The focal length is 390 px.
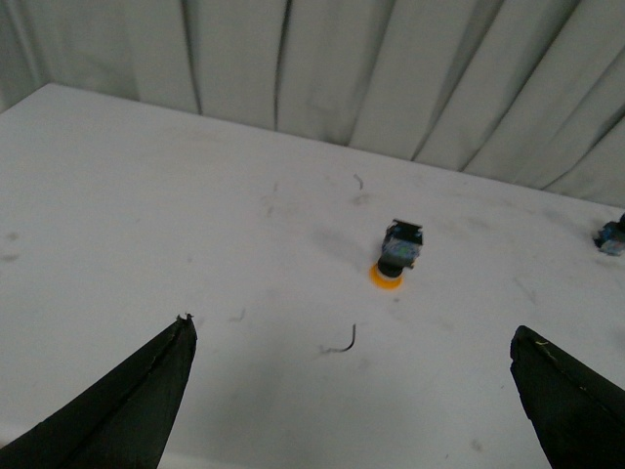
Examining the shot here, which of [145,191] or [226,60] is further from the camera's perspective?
[226,60]

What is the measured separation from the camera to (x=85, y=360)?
323 mm

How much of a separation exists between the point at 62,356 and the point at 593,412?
367mm

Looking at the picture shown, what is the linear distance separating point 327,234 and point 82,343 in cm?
28.1

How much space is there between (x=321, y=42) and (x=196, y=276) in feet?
1.090

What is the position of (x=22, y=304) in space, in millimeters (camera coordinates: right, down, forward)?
(-262, 58, 349)

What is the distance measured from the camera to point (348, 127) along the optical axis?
59.7cm

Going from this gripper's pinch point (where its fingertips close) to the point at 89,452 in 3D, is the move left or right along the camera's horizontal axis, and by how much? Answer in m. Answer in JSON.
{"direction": "left", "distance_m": 0.044}

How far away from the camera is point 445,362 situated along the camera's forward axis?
1.256 feet

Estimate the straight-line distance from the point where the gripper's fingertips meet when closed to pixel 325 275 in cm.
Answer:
33.4

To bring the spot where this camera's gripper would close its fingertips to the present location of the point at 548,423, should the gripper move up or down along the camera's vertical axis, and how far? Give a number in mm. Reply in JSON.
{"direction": "down", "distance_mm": 19}

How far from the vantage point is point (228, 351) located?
1.153 feet

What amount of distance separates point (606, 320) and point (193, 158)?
0.567m

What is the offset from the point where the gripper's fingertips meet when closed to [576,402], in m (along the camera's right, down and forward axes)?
(0.044, 0.011, -0.024)

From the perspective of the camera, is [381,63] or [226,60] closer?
[381,63]

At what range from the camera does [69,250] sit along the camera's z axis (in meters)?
0.399

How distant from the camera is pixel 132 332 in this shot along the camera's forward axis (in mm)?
347

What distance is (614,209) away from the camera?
2.118ft

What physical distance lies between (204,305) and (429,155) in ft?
1.382

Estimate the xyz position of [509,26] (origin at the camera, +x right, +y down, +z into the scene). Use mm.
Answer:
(228, -247, 446)

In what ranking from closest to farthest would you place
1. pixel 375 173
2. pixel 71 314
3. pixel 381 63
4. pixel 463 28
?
pixel 71 314 < pixel 463 28 < pixel 381 63 < pixel 375 173

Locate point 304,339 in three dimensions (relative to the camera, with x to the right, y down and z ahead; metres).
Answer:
(-0.008, 0.095, 0.373)

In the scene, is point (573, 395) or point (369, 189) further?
point (369, 189)

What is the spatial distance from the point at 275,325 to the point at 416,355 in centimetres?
14.2

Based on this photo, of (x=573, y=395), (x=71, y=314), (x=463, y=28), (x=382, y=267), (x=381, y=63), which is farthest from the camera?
(x=381, y=63)

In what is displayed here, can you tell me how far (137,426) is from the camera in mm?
74

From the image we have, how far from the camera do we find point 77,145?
1.714 ft
